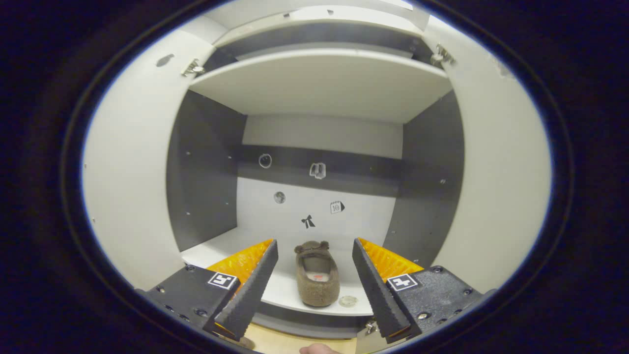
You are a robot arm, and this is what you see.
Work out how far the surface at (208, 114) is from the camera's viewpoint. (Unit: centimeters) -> 29.3 centimeters
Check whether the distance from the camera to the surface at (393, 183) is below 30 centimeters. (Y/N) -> N
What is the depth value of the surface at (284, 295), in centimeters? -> 22.0 centimeters
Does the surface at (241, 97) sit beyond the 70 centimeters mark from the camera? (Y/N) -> N
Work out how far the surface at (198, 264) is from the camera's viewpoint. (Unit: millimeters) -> 234 millimeters
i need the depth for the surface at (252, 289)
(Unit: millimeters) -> 69 millimeters
